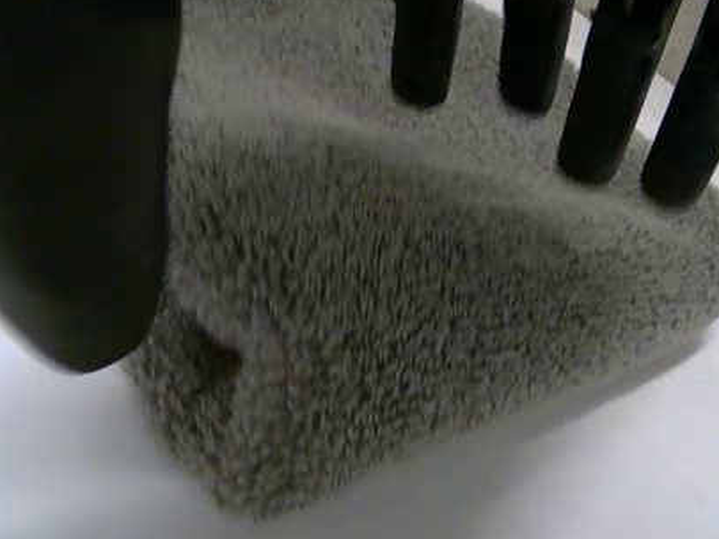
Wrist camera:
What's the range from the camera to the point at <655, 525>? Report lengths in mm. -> Around 243 millimetres.
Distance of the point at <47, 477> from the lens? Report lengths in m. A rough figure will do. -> The camera is 0.20 metres from the point at <47, 477>.
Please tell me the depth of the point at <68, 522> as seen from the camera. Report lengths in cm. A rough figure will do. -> Its depth is about 20 centimetres.
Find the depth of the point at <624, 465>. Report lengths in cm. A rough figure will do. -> Looks like 26 centimetres.
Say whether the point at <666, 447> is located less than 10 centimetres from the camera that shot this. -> no
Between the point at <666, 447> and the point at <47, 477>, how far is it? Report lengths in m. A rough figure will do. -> approx 0.22 metres
